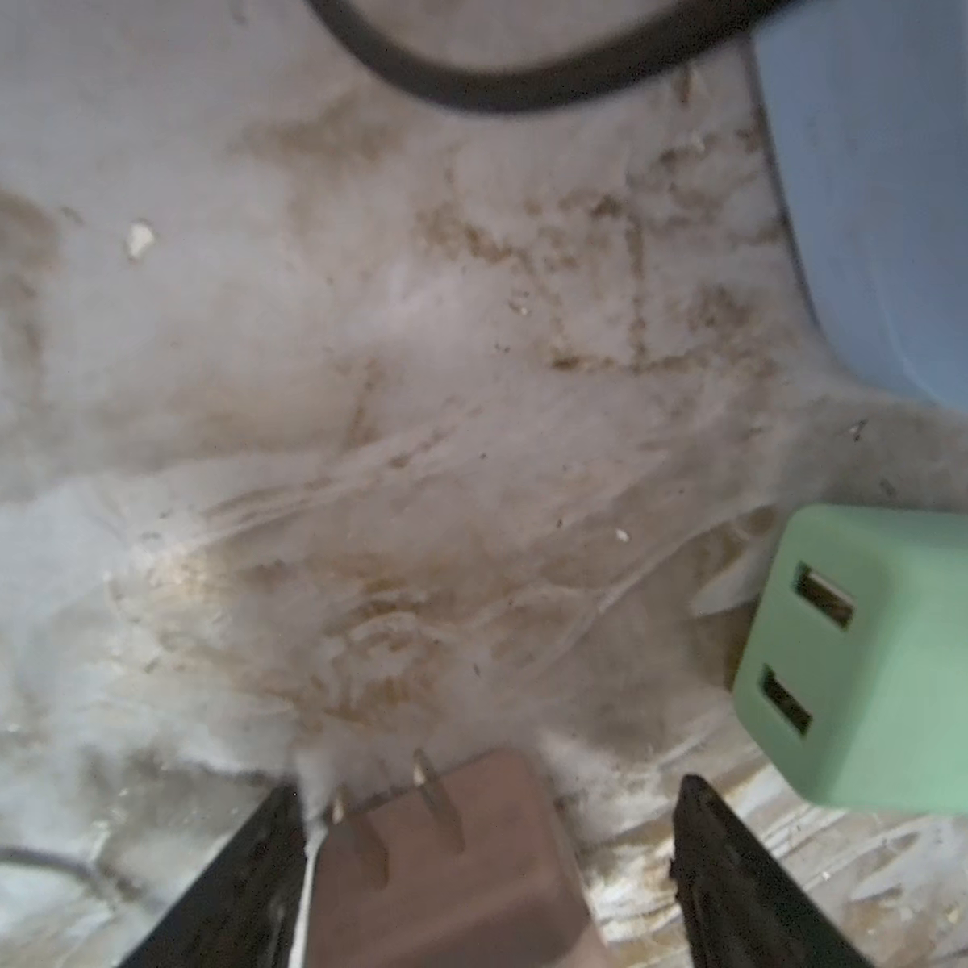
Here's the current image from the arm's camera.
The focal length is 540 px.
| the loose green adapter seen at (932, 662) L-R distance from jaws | right 6.0 centimeters |
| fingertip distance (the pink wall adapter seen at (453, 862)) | 1.6 centimeters |
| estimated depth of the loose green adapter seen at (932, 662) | 7.2 centimeters |
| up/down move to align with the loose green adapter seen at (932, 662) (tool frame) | up 3.8 centimeters |
